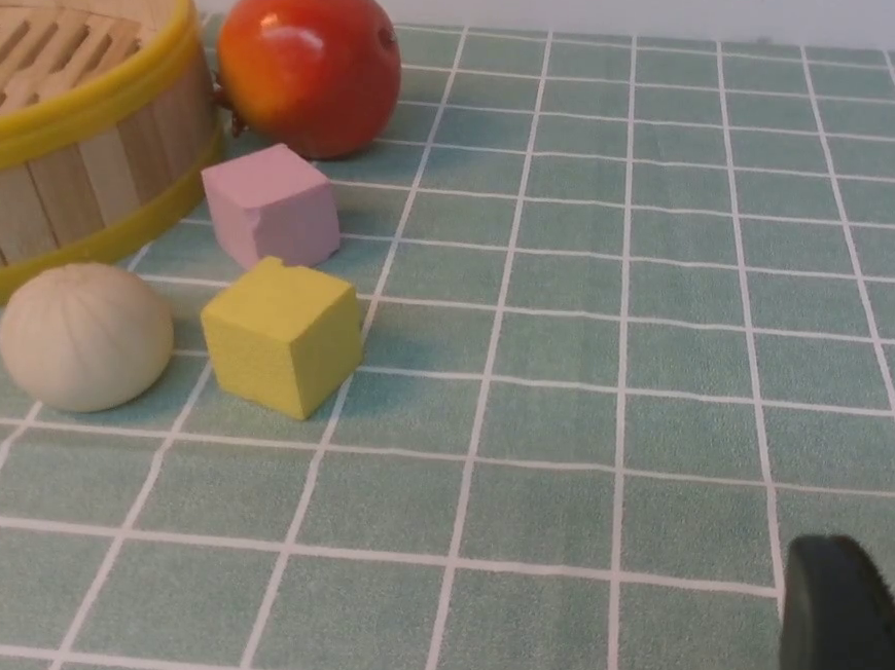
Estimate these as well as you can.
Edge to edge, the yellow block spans 5.3 centimeters.
